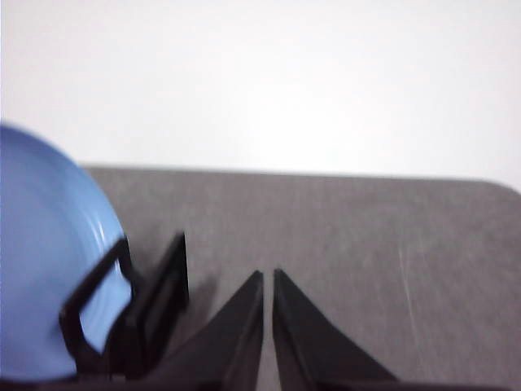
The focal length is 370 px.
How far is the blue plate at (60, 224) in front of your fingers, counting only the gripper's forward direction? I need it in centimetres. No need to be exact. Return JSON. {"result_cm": 20}
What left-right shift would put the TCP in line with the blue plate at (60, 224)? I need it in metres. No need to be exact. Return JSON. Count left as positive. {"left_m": 0.19}
